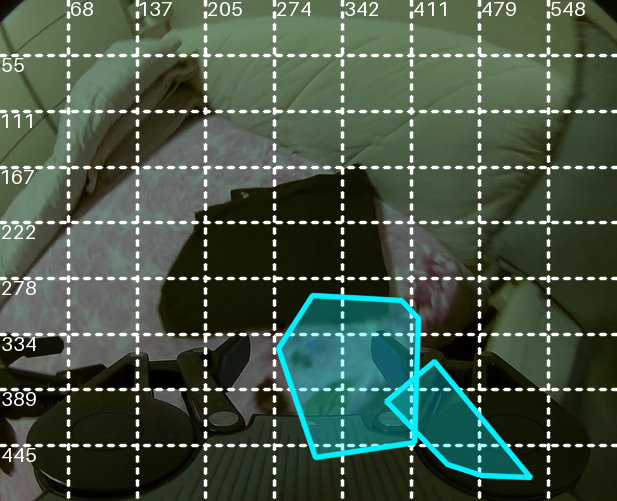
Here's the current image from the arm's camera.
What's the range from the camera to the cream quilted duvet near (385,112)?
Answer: Roughly 33.8 cm from the viewpoint.
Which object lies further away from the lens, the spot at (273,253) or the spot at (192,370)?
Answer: I'd go with the spot at (273,253).
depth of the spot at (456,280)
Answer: It's roughly 34.2 cm from the lens.
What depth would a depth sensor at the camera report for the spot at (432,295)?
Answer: That's 33.1 cm.
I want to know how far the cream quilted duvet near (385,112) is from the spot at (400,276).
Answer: Estimated: 22.2 cm.
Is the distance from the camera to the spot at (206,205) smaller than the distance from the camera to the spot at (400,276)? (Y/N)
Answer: N
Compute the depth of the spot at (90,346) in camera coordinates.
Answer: Around 38.3 cm.
